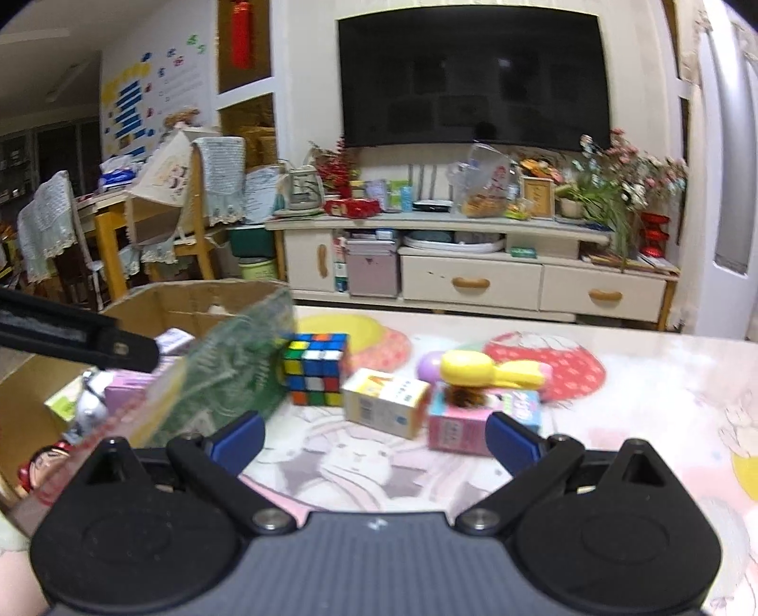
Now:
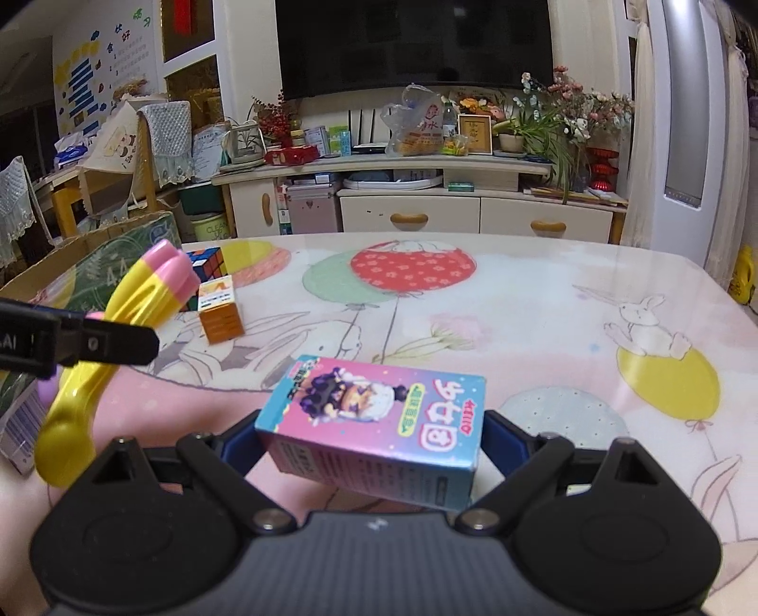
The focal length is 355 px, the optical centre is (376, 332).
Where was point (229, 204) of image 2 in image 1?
[282, 251]
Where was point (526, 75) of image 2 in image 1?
[586, 137]
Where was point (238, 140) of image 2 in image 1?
[294, 185]
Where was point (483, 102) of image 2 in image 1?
[544, 164]
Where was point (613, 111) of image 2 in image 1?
[667, 176]
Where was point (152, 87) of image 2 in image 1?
[204, 118]
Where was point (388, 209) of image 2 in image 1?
[450, 272]
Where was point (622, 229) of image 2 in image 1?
[672, 297]
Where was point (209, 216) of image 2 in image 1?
[258, 261]
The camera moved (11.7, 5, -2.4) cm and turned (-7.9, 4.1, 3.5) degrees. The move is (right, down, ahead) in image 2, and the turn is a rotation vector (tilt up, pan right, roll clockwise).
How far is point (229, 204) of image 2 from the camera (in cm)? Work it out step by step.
In image 1: (282, 251)
Lens distortion: too large to triangulate
Depth ≈ 141.7 cm
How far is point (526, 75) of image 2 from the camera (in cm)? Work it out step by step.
In image 1: (586, 137)
Lens distortion: too large to triangulate
Depth ≈ 101.2 cm
